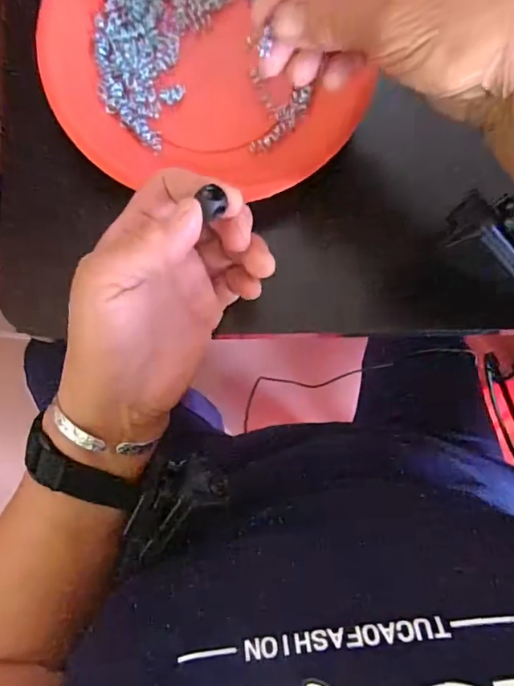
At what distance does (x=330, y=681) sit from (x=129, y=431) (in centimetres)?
14.3

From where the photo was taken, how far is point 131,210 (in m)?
0.247

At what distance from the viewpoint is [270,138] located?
1.059ft

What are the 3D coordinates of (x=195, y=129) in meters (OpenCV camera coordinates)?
(-0.040, -0.133, 0.324)

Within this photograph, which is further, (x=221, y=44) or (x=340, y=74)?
(x=221, y=44)

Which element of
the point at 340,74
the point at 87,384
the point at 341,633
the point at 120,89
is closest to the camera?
the point at 341,633

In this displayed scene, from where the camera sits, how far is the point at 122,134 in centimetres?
31.4

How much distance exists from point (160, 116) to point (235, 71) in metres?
0.055

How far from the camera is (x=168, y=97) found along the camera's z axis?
319 mm

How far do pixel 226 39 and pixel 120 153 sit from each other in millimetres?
101

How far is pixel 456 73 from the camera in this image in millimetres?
221

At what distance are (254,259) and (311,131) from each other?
0.112 meters

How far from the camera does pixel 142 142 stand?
1.036ft

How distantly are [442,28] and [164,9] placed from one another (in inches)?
7.70

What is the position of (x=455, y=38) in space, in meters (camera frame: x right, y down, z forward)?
(0.077, -0.118, 0.211)

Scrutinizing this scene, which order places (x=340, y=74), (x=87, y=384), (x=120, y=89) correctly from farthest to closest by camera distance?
(x=120, y=89)
(x=340, y=74)
(x=87, y=384)

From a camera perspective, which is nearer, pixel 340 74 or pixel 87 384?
pixel 87 384

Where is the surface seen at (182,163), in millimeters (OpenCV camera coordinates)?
(-48, -111, 319)

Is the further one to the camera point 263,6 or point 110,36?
point 110,36

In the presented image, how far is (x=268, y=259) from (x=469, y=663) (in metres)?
0.189

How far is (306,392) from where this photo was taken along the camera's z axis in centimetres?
101.3

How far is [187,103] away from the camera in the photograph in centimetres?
32.5

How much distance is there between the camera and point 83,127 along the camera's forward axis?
304 mm
